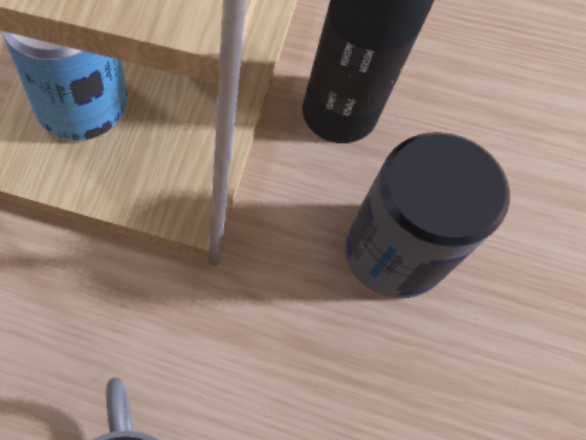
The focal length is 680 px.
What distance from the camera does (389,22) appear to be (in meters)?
0.422

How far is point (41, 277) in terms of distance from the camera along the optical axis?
1.556 feet

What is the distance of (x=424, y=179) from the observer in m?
0.419

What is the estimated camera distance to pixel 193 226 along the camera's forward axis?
1.599 ft

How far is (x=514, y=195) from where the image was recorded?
550mm

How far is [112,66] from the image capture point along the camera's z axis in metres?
0.453

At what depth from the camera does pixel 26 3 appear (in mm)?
280

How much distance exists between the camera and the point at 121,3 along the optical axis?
0.285 metres

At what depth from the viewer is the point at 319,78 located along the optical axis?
497mm

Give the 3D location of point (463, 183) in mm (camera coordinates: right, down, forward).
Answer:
(95, -21, 421)
